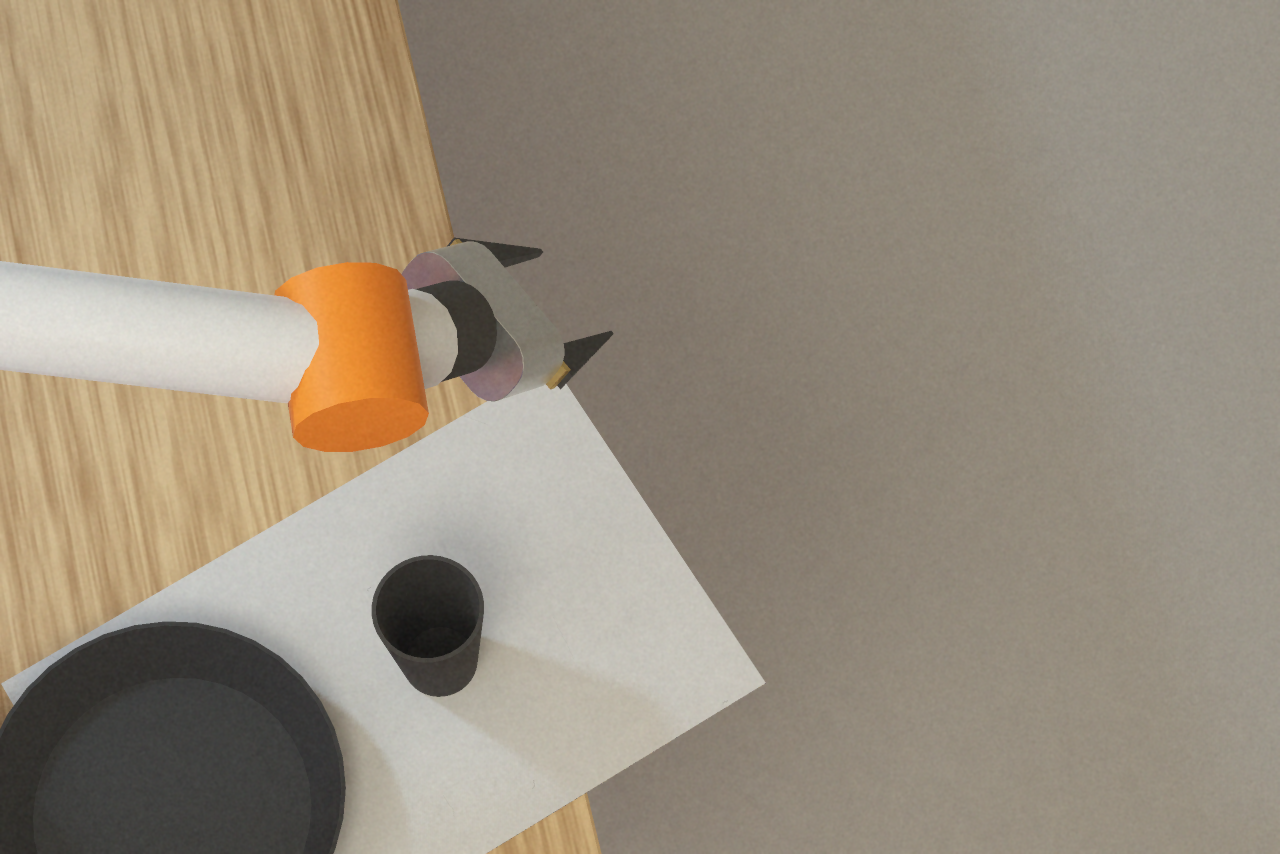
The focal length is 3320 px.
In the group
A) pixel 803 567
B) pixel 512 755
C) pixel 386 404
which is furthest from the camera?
pixel 803 567

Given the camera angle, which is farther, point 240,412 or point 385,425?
point 240,412

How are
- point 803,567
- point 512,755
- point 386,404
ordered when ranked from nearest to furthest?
point 386,404
point 512,755
point 803,567

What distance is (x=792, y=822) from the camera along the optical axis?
2.908 meters

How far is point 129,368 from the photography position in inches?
76.13

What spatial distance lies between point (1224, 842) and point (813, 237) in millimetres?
678

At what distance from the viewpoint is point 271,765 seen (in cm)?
222.4

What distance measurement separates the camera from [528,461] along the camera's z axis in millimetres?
2305

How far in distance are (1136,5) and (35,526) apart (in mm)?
1356

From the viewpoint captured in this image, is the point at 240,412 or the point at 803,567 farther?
the point at 803,567

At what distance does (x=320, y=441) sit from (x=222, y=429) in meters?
0.346

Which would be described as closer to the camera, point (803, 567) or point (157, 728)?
point (157, 728)

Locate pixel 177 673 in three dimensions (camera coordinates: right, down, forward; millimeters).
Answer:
(-313, 167, 2245)

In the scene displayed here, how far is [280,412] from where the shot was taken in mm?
2322

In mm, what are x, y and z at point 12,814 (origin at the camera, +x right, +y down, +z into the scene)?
(-416, 257, 2196)

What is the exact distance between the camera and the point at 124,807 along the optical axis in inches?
87.22

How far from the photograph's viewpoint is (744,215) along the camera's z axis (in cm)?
312.0

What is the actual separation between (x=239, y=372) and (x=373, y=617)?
0.851 feet

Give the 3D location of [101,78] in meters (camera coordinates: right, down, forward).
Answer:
(-0.393, -0.254, 2.419)

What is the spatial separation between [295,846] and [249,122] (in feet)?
1.774

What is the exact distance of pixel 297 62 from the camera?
95.33 inches

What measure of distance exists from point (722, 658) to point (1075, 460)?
85.7 cm

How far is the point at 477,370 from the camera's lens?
2.090 m
